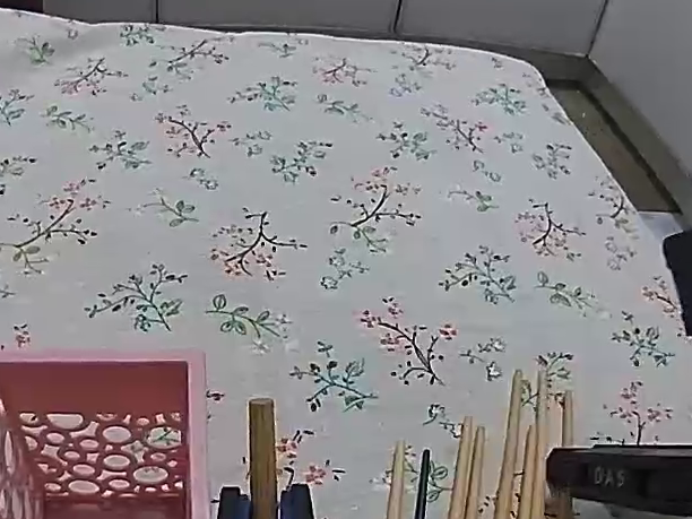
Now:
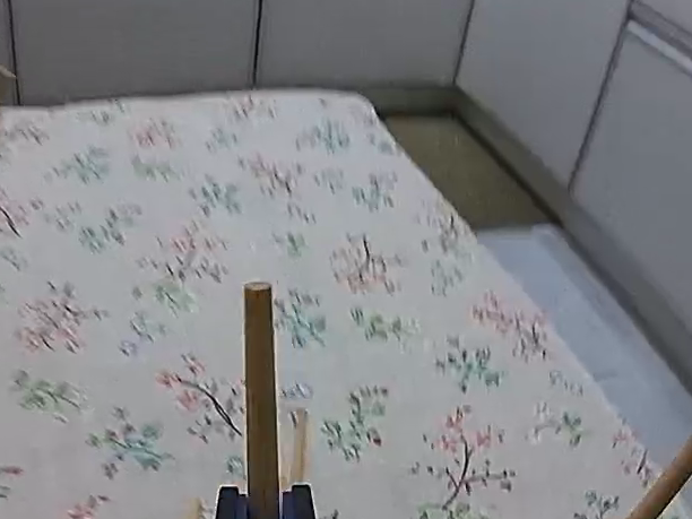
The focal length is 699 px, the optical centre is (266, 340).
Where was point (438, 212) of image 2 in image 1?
[609, 188]
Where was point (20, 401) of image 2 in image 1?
[219, 325]
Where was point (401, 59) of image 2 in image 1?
[541, 27]
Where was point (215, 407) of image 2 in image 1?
[416, 353]
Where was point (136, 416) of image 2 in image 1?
[339, 352]
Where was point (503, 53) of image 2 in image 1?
[640, 36]
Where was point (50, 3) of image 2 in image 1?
out of view
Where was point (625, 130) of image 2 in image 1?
out of view
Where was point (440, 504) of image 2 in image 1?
hidden
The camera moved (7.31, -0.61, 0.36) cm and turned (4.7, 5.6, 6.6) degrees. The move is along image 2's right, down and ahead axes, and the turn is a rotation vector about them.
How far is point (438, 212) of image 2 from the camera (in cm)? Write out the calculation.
Match in image 1: (609, 188)
Lens distortion: too large to triangulate
Depth ≈ 51.1 cm
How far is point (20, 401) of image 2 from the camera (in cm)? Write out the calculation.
Match in image 1: (219, 325)
Lens distortion: too large to triangulate
Depth ≈ 35.9 cm
